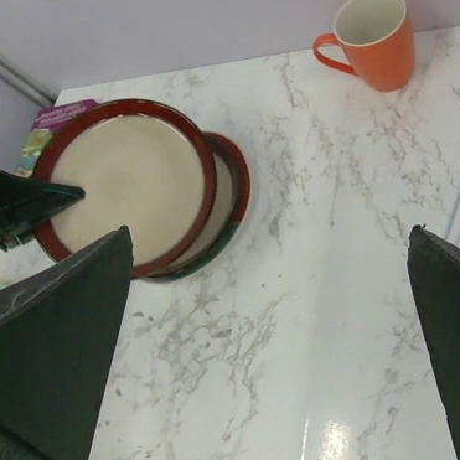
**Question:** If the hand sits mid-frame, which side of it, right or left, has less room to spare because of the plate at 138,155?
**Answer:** left

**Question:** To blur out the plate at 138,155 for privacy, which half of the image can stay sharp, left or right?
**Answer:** right

